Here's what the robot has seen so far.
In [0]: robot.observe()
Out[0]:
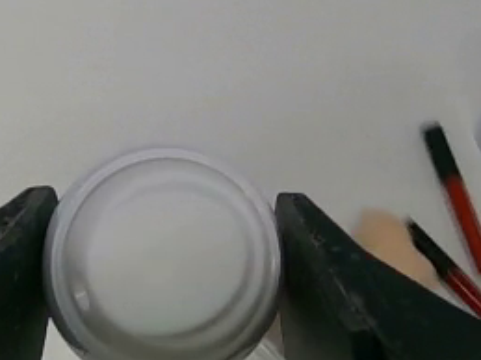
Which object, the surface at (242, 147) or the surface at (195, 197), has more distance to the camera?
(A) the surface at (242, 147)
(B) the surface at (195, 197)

A

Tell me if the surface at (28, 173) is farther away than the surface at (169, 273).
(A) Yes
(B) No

A

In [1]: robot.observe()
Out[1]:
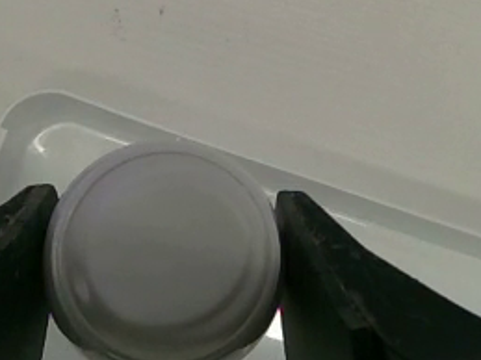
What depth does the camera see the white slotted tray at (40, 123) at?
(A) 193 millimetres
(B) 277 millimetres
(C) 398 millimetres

B

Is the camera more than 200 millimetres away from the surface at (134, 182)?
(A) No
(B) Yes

A

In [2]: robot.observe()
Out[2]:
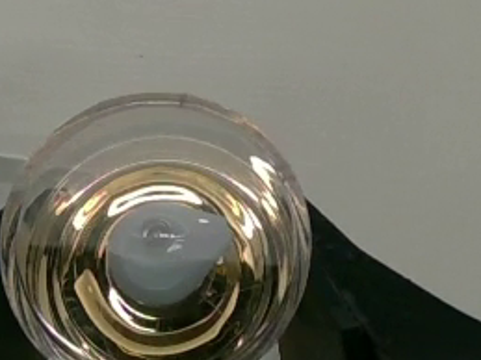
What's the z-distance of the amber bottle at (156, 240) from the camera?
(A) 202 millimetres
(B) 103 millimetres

B

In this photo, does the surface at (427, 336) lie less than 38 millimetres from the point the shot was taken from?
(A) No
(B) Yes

A

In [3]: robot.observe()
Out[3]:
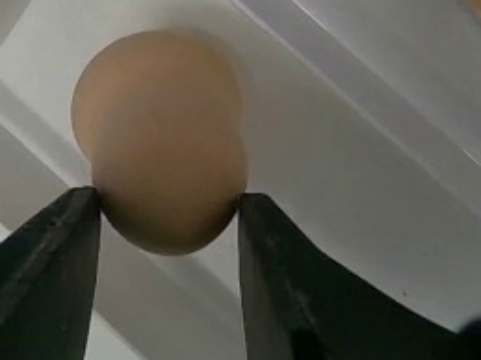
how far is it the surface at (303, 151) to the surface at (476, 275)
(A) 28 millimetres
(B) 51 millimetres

B

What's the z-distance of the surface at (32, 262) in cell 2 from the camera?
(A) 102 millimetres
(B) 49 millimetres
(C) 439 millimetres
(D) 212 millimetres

A

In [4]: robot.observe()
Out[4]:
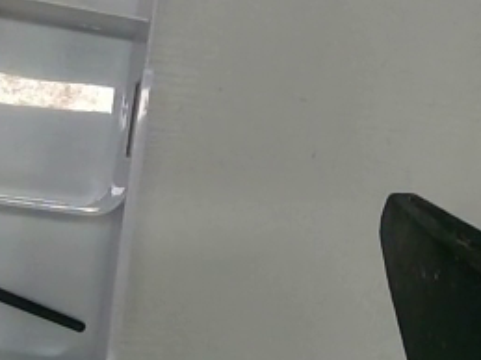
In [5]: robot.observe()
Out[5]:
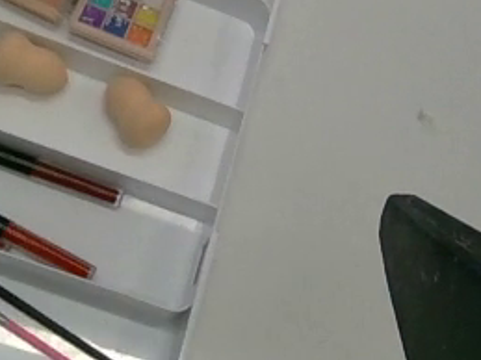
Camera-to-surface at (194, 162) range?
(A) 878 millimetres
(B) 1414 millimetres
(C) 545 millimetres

C

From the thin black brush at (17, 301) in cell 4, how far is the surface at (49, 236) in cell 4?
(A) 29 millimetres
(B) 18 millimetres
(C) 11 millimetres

A

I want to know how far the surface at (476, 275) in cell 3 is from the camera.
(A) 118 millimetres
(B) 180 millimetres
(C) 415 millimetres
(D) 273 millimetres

B

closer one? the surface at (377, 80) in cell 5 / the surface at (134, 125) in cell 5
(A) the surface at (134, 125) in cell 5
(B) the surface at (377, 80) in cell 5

A

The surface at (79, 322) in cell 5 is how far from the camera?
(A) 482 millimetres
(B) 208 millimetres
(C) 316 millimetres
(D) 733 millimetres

A

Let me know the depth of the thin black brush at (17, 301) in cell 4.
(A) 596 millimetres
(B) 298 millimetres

B

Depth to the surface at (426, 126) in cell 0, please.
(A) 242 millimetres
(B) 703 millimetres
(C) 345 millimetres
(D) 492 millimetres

D

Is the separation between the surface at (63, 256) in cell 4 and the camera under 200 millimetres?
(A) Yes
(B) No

B

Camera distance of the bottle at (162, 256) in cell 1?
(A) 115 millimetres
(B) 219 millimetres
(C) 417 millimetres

A

